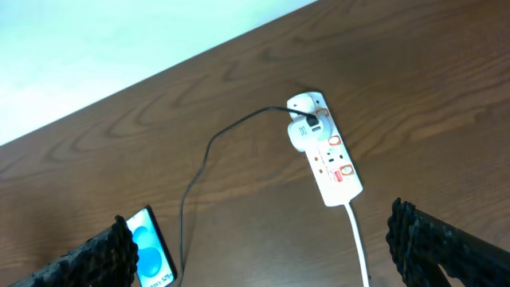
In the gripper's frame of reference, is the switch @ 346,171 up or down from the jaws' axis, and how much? Down by 15.0 cm
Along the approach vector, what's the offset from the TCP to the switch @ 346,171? 30.0 cm
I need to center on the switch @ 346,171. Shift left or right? Right
